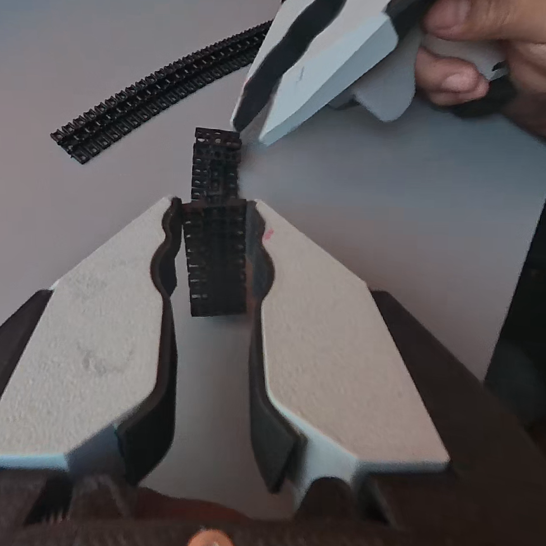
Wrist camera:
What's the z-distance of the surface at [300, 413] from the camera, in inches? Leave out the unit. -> 3
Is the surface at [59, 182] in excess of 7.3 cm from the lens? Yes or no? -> Yes.
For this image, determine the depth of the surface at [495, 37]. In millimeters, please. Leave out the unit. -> 207
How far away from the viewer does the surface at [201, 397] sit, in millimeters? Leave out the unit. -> 163
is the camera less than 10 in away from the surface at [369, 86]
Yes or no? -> Yes.
